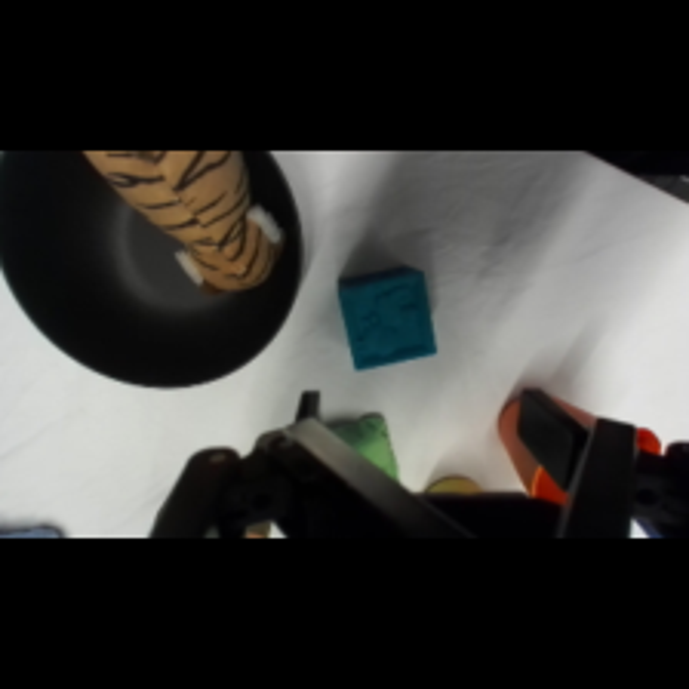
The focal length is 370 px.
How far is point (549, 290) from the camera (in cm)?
29.0
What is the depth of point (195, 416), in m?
0.309
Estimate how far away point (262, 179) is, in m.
0.223
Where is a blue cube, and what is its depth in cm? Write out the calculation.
Location: (389, 321)
Endpoints: (379, 276), (398, 360)
Apparent size = sqrt((398 - 379)**2 + (360 - 276)**2) = 86 px
Physical size ~ 5.7 cm
Distance = focal length * physical size / apparent size = 370 * 5.7 / 86 = 24.5 cm
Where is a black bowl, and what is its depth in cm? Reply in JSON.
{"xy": [106, 284], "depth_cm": 26.7}
